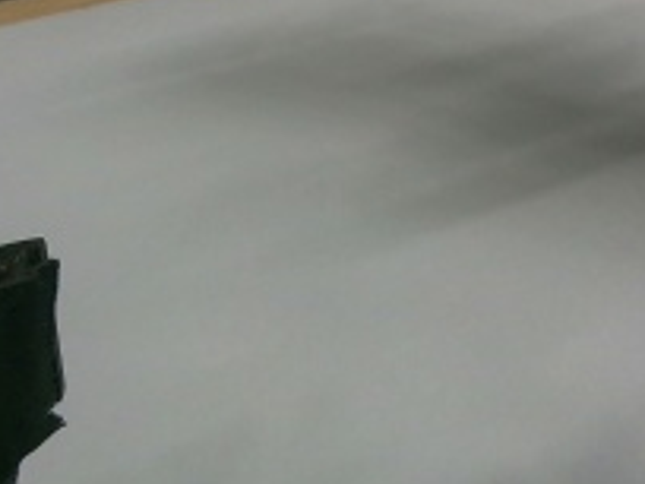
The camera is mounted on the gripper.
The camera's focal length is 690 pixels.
Operator: what depth is the spot at (488, 254) at
Robot: 239 millimeters.
Operator: Next: the spot at (314, 210) or the spot at (305, 460), which is closer to the camera?
Robot: The spot at (305, 460).
Operator: If I'm looking through this camera, how far away is the spot at (608, 292)?
Robot: 223 millimeters.
Operator: From where this photo was taken, how far away is the spot at (460, 238)?
Robot: 246 millimeters.
Operator: distance from camera to the spot at (539, 251)?
Robot: 240 millimeters.
Operator: Please report the distance between the lens and the spot at (181, 438).
Robot: 189 millimeters.
Operator: how far is the spot at (460, 238) from the spot at (539, 251) in real life
Robot: 28 millimeters.
